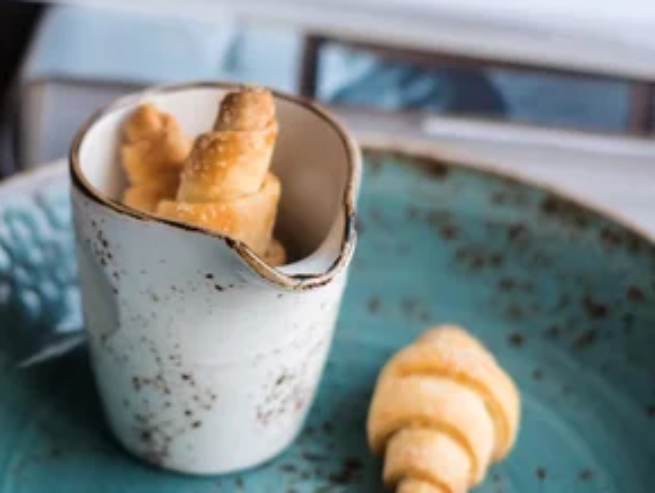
Depth to the rustic white pitcher, please. A rough figure will do. Say it as you would aloud.
twenty-two inches
Report the depth value at the spot at 62,419. A rough figure will do. Say it as you would aloud.
twenty-five inches
What distance separates the spot at 653,261 from the camera? A rough figure will do. Say it as you would aloud.
twenty-five inches
Could you estimate how far the spot at 398,238 is from the camera? A rough figure will do. Say it as you would aloud.
twenty-seven inches
How far is the spot at 136,123 from where the picture was taken? A rough figure will do. Say it as you would aloud.
twenty-three inches
How far are the rustic white pitcher at 211,292 and the spot at 62,419 from each other? A rough figure will do. Say it as you would aloud.
three inches
I want to know how far the spot at 136,123 is from the spot at 653,261. A rough figure will do. Say it as you would aloud.
six inches
